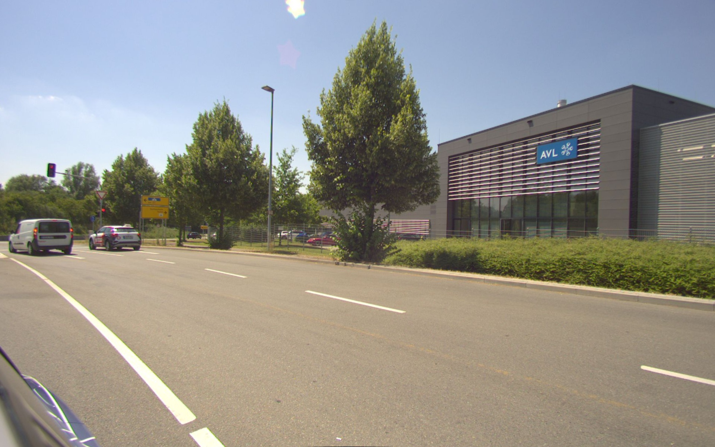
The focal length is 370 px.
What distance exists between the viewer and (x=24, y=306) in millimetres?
6952

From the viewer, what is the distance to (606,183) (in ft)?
81.6

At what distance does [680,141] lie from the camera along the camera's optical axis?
22027 mm

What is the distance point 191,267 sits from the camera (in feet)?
42.7

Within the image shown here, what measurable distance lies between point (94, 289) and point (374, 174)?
30.2 ft

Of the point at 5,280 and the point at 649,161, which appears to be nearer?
the point at 5,280

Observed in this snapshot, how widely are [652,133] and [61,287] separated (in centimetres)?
3050

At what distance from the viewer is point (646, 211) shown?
929 inches

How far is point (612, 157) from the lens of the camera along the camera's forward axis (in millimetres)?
24643

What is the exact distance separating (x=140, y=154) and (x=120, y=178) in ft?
16.1

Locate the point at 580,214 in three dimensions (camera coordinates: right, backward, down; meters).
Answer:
(19.22, -31.21, -0.62)

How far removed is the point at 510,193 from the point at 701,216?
13.3m

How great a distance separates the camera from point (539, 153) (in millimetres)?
30163

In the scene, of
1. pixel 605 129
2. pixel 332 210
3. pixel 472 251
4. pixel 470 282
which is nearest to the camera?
pixel 470 282

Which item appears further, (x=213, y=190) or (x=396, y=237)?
(x=213, y=190)

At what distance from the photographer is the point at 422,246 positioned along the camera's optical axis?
674 inches

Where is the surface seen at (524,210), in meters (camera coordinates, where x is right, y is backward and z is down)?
(14.92, -32.23, -1.02)

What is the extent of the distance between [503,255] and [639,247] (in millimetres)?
3905

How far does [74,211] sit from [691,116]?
277ft

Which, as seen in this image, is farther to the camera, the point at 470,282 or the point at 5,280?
the point at 5,280

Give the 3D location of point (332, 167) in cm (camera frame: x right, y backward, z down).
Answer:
(-72, -1395, -198)

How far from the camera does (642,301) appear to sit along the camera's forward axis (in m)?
6.28

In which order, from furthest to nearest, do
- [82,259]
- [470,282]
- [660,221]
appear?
[660,221]
[82,259]
[470,282]
